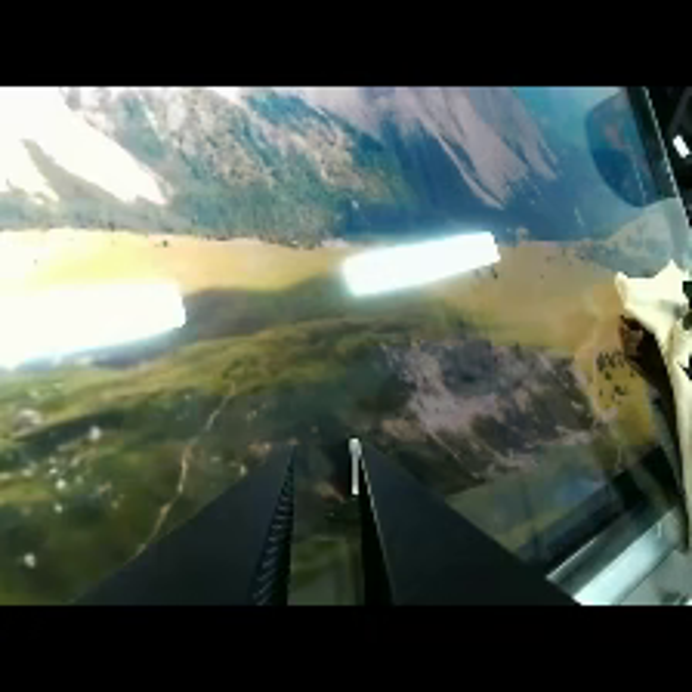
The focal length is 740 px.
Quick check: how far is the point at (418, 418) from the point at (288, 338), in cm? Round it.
15 centimeters
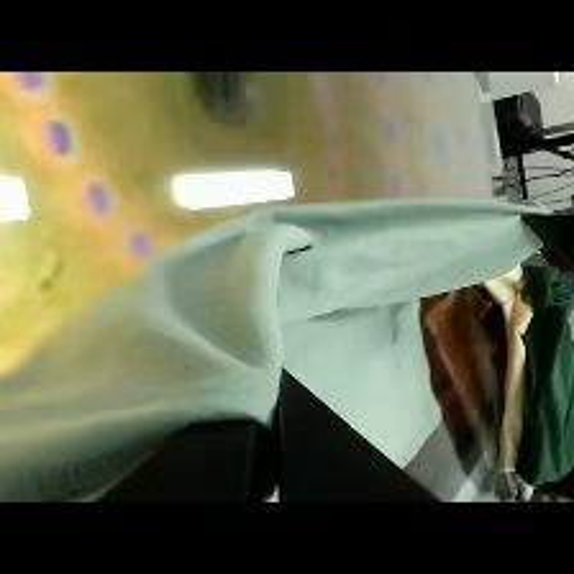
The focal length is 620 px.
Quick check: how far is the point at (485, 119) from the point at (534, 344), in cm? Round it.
42 centimeters
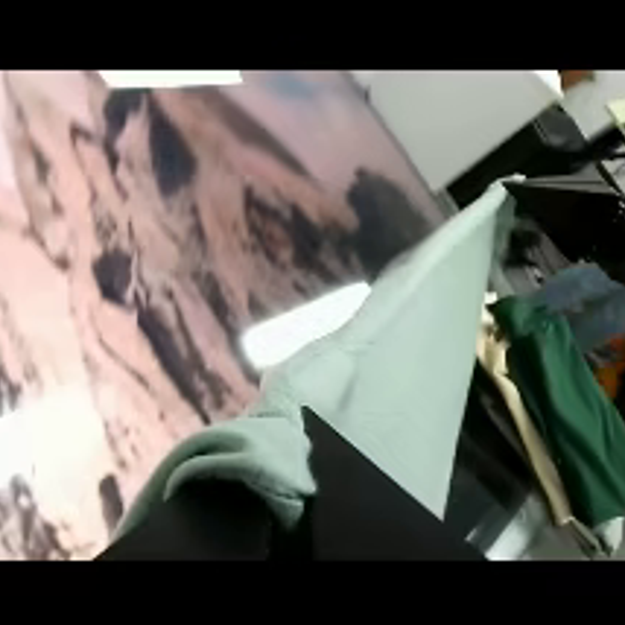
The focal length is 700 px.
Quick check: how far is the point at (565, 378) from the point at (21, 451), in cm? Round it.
75 centimeters
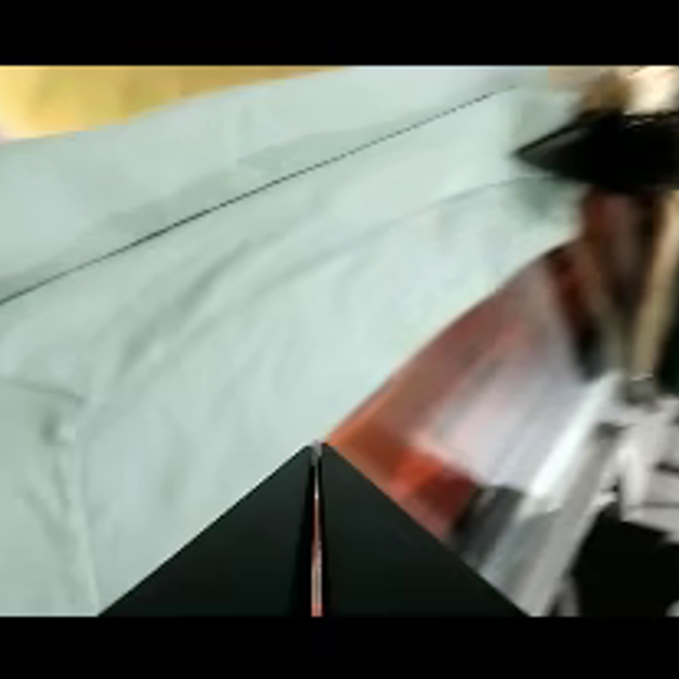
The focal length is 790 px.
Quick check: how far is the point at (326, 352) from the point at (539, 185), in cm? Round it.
29 centimeters
